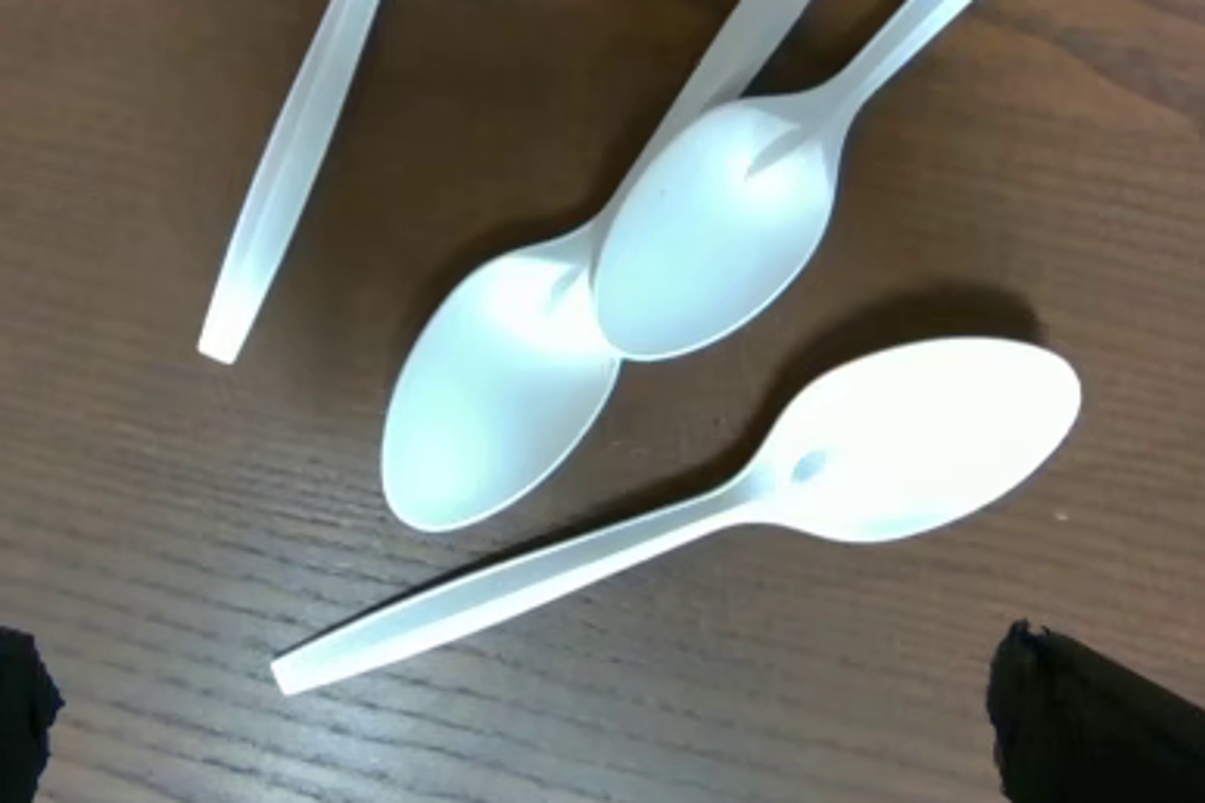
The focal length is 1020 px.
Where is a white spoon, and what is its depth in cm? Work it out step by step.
Pixel: (920, 431)
Endpoints: (315, 638), (1080, 383)
Size in pixels = sqrt((1080 - 315)^2 + (638 - 383)^2) = 806 px
Physical size ≈ 15.9 cm
Distance from the camera = focal length * physical size / size in pixels = 1020 * 15.9 / 806 = 20.1 cm
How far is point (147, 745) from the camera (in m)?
0.21
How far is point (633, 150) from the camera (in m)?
0.21
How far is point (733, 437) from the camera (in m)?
0.21
